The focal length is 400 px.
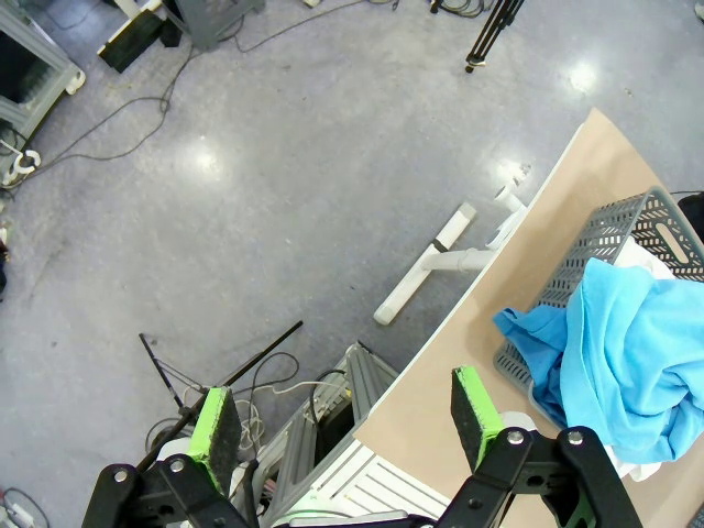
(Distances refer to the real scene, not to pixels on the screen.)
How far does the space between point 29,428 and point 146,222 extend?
1189 mm

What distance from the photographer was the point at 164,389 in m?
1.325

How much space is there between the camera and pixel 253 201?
1.331 m

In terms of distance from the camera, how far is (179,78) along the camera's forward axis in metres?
1.309

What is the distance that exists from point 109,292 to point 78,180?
46.7cm

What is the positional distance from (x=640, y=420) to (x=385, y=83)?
1348 mm

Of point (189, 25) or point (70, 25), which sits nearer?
point (189, 25)

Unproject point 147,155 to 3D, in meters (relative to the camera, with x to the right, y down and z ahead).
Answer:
(-0.760, -0.410, 1.306)

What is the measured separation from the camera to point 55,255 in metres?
1.287

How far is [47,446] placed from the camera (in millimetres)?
1302

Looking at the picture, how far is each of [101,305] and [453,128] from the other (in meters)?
1.480

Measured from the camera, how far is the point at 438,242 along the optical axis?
4.361 feet

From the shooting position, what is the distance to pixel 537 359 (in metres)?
0.366

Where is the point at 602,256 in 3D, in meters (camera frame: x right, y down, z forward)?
(0.286, -0.011, 0.394)

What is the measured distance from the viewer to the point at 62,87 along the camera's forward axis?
1169 millimetres

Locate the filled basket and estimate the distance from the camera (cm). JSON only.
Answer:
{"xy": [627, 226], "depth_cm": 37.8}

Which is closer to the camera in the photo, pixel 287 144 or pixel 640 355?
pixel 640 355

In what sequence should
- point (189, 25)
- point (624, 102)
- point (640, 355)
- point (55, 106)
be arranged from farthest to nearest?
point (624, 102)
point (55, 106)
point (189, 25)
point (640, 355)
